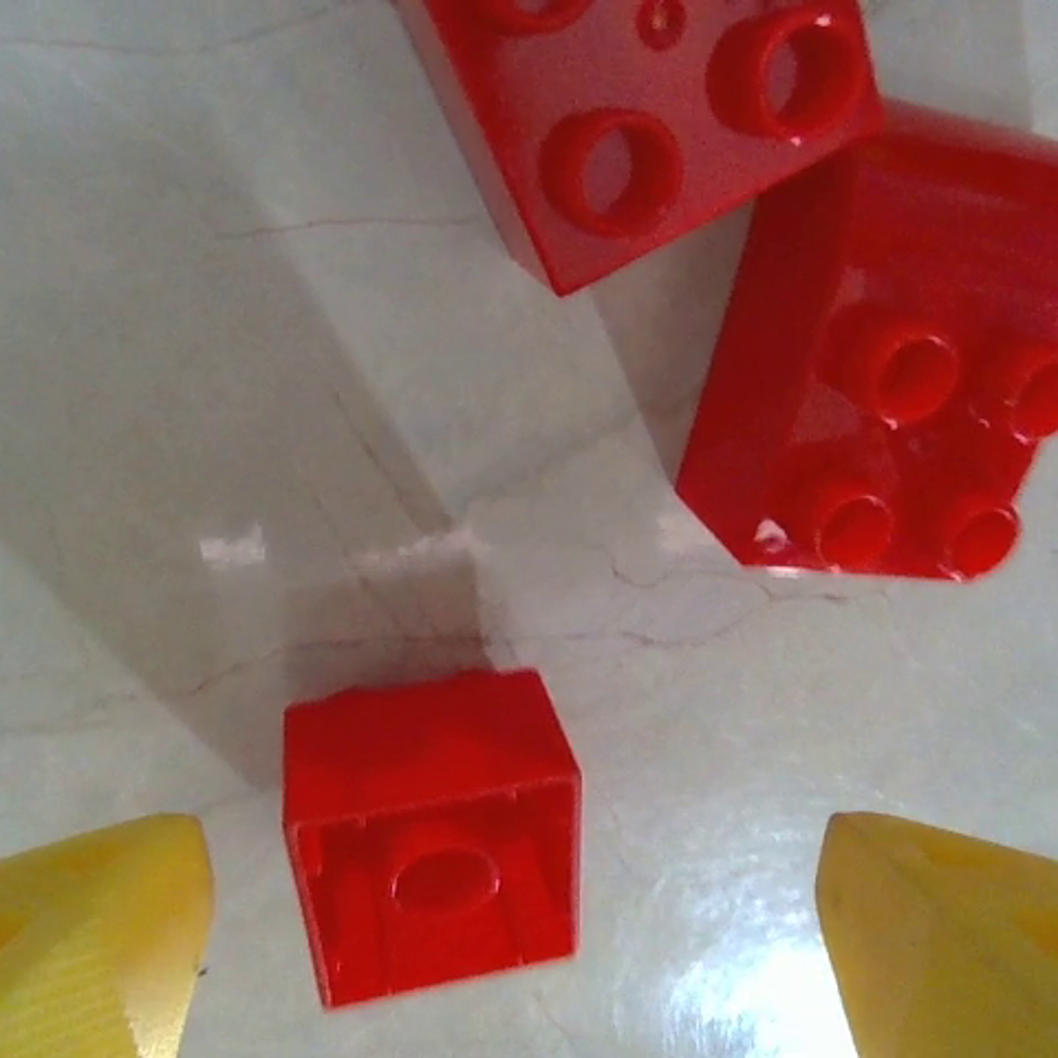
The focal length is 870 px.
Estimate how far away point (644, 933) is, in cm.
14.7
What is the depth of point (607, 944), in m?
0.146
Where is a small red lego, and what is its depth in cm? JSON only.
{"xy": [435, 838], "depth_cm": 9.4}
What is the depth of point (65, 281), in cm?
8.2
